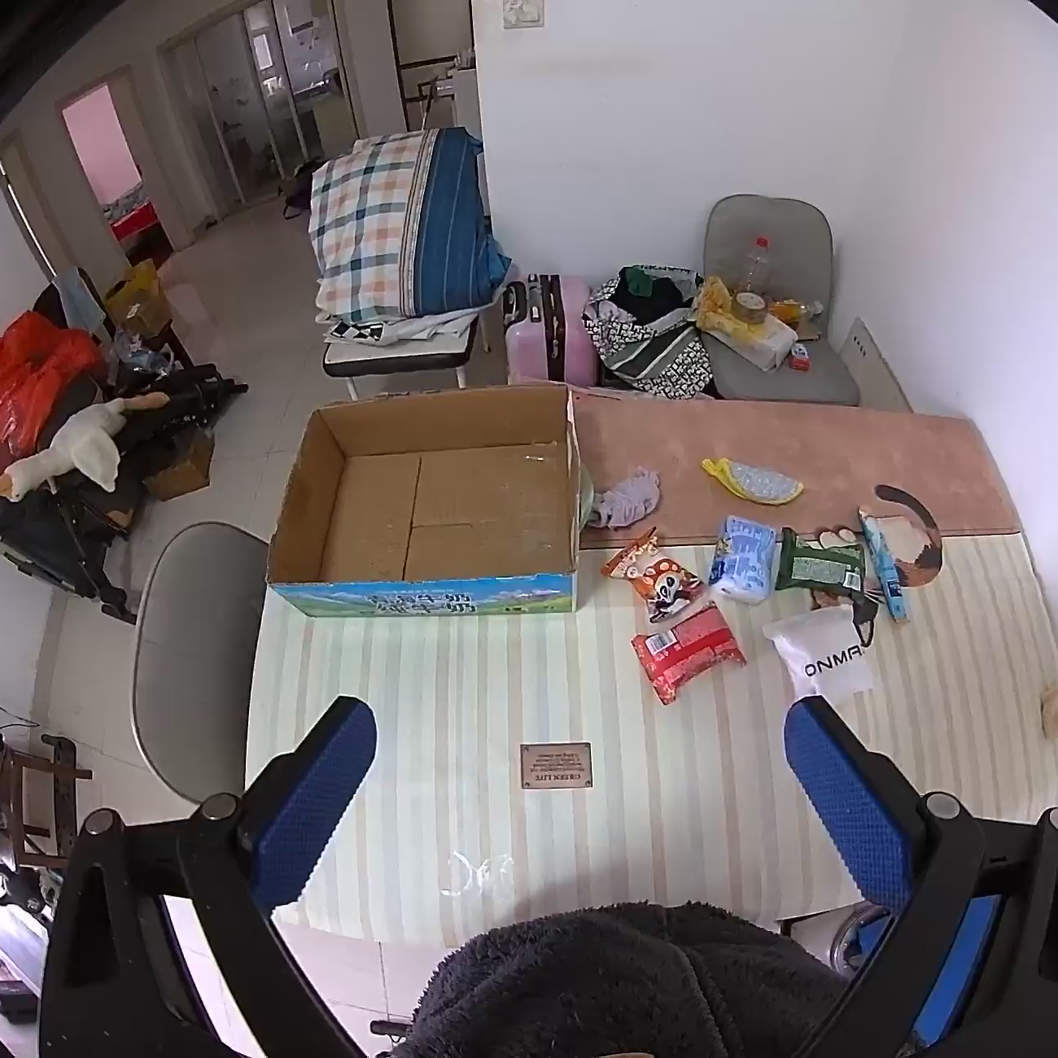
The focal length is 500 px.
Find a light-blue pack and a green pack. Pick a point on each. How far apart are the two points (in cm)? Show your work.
Light-blue pack: pixel (744, 560), depth ≈ 55.1 cm
Green pack: pixel (819, 562), depth ≈ 55.0 cm
Offset in the image plane ≈ 10.0 cm
Depth offset = 55.1 - 55.0 = 0.1 cm
Total distance = sqrt(offset in the image plane^2 + depth offset^2) = sqrt(10.0^2 + 0.1^2) = 10.0 cm
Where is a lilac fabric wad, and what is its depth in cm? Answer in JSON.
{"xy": [632, 499], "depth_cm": 59.1}
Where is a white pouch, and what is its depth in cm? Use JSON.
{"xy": [832, 662], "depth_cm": 47.7}
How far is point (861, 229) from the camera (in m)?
0.953
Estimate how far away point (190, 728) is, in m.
0.428
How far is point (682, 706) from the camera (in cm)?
51.4
